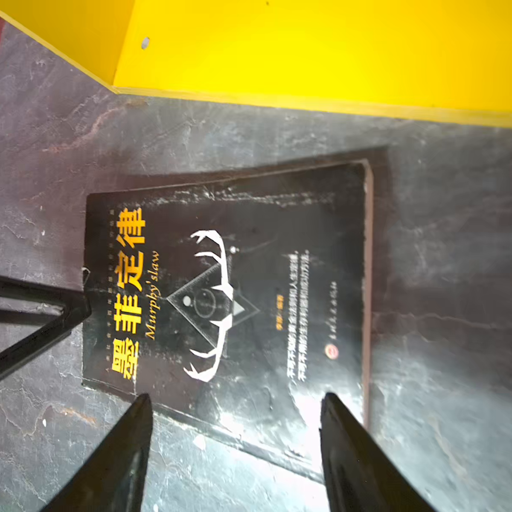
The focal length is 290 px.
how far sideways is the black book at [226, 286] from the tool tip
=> Left 0.4 cm.
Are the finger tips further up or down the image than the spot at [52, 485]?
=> Up.
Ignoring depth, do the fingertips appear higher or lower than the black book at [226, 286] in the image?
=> Lower.
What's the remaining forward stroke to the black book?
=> 8.3 cm.
